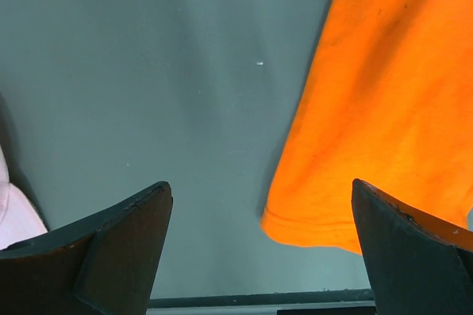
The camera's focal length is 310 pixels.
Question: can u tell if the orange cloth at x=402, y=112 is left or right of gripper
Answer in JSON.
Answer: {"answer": "right"}

